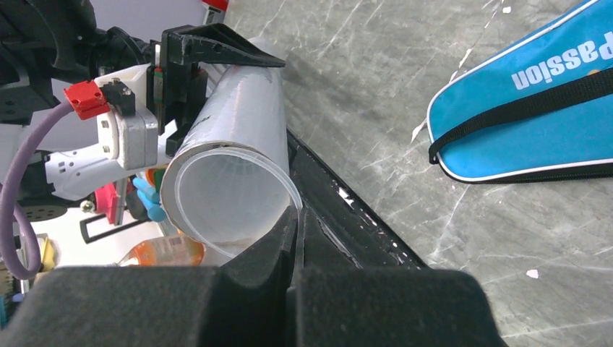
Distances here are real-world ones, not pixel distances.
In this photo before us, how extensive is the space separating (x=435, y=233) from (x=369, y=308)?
34.9 centimetres

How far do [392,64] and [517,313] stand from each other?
0.961ft

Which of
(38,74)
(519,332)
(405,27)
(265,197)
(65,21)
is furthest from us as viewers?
(405,27)

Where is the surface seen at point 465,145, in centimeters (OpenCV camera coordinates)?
(14.9, -2.6, 30.3)

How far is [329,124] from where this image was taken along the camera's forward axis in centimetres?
45.6

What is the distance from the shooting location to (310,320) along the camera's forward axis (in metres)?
0.030

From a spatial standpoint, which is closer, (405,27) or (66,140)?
(405,27)

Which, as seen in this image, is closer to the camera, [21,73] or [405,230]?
[21,73]

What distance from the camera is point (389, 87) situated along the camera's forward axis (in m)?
0.382

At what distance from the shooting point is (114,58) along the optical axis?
27.3 centimetres

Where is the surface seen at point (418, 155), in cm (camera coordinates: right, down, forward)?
(12.2, -1.9, 35.9)

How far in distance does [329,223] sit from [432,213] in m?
0.160

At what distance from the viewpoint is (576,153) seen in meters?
0.246

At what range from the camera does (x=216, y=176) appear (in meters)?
0.156

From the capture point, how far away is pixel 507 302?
30.1 cm

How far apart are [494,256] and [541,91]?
159 mm

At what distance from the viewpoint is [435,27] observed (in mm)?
337

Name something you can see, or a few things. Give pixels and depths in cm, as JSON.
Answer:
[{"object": "long pale-grey tube", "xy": [238, 108], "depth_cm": 18.1}]
